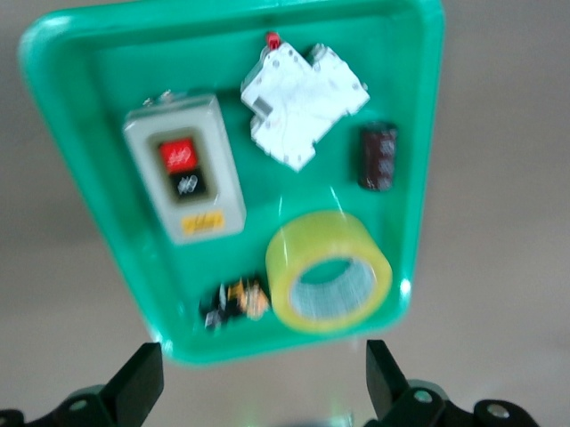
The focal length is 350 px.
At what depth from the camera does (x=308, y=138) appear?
24.3cm

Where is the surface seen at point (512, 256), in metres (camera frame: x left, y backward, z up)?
(-0.263, -0.400, -0.046)

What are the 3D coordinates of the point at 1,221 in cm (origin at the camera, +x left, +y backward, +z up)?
(23.4, -28.0, -0.3)

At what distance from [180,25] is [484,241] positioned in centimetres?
36.1

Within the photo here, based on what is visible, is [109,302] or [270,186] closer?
[270,186]

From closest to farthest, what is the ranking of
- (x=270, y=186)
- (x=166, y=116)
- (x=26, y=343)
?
(x=166, y=116) < (x=270, y=186) < (x=26, y=343)

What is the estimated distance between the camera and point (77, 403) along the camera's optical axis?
0.10m

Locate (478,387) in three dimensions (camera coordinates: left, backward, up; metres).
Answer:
(-0.314, -0.563, -0.280)

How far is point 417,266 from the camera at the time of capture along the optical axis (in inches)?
15.16

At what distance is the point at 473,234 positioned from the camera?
0.37 m

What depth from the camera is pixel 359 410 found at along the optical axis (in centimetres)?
54.4

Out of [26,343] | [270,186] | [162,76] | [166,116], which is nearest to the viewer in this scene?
[166,116]

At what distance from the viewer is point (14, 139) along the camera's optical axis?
248mm

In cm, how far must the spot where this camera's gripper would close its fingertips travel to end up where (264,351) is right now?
23.4

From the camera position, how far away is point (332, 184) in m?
0.31

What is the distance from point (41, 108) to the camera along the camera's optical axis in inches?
8.36

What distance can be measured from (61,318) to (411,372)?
1.503 feet

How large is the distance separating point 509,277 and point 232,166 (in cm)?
37.5

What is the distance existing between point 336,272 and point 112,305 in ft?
0.76

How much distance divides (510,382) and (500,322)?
7.15 inches

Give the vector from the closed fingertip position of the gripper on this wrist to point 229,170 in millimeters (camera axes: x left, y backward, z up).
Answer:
(30, -72, 94)

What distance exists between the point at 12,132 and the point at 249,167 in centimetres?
17.2

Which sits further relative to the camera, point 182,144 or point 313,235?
point 313,235

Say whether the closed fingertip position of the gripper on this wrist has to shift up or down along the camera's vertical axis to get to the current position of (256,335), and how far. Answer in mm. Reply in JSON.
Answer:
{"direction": "down", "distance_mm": 69}

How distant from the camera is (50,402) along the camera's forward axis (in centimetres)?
41.3

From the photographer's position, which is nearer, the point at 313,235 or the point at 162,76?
the point at 162,76

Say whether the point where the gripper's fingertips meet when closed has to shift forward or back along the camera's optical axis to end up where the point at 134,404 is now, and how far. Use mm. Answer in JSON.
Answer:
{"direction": "back", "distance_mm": 42}
